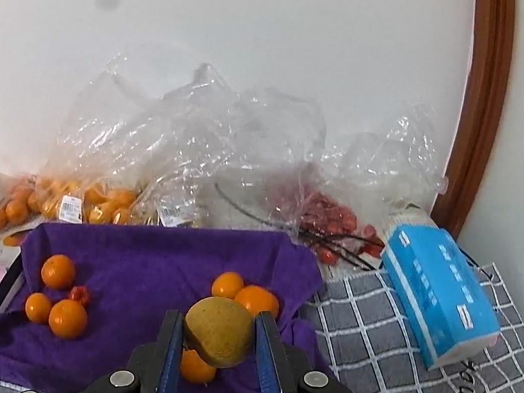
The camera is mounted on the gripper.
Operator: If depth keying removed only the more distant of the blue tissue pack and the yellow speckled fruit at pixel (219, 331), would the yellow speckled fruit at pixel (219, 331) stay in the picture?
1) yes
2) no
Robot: 1
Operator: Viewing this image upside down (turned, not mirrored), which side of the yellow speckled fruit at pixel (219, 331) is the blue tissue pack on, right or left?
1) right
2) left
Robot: 2
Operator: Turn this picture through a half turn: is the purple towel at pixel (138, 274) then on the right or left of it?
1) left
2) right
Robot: 2
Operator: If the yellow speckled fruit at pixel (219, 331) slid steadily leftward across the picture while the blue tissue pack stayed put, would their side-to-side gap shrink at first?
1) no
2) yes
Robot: 1
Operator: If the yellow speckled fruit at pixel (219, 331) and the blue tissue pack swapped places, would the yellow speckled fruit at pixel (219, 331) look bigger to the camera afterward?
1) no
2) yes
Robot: 1
